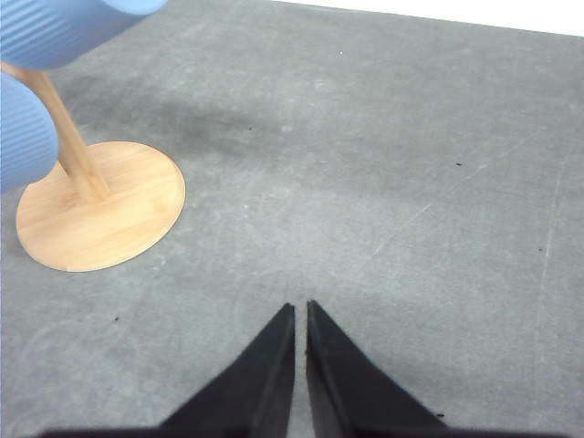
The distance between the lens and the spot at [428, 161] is 426 millimetres.
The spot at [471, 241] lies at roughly 366 millimetres from the camera.
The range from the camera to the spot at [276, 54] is 548 millimetres.
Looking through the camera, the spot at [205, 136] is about 452 millimetres away.
